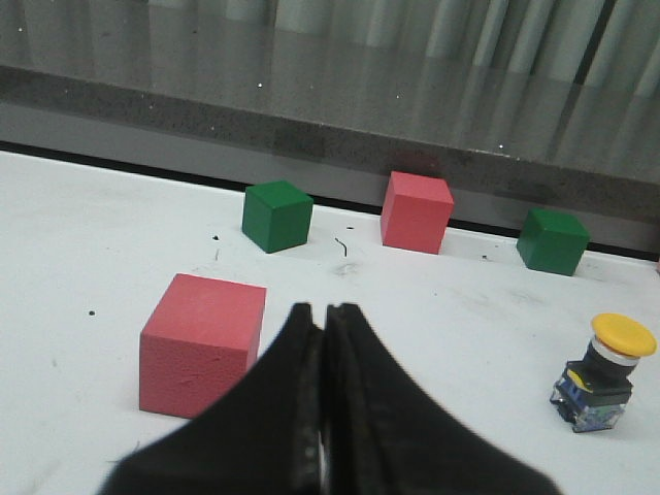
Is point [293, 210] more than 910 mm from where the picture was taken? no
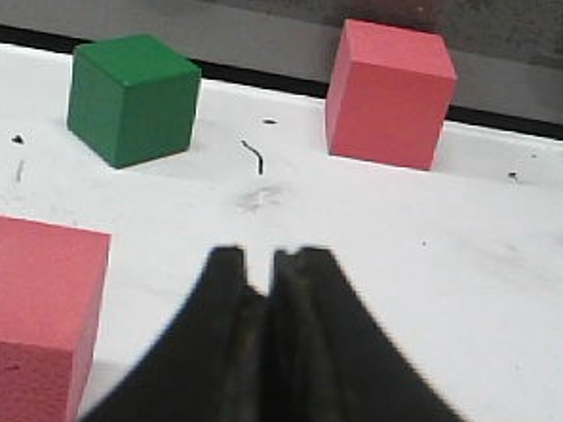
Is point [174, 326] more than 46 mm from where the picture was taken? yes
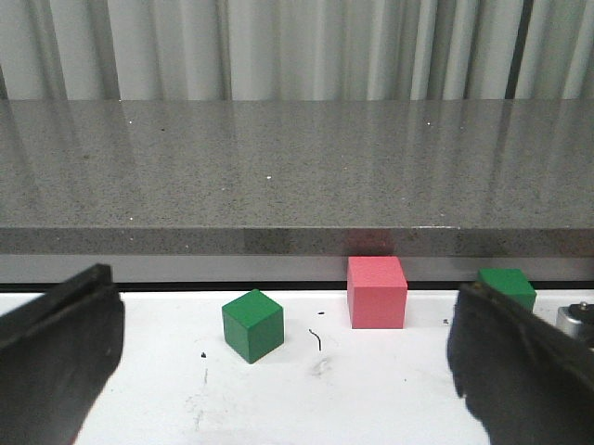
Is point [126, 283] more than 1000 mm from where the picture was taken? no
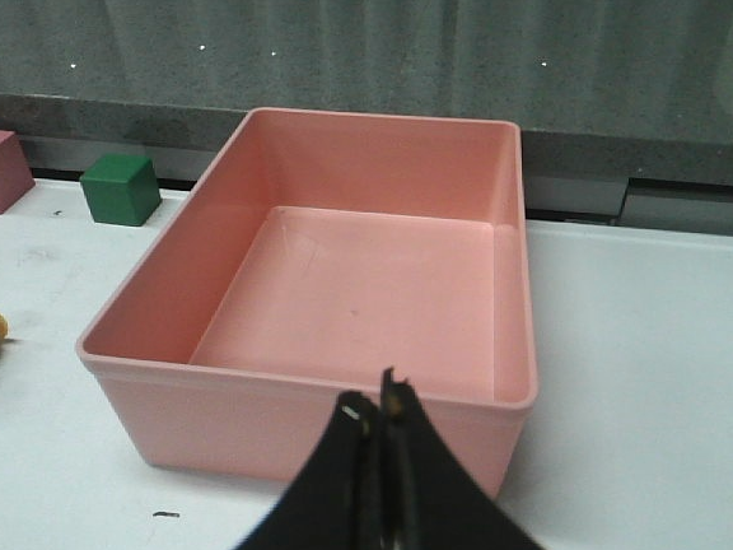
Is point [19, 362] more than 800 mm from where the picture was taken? no
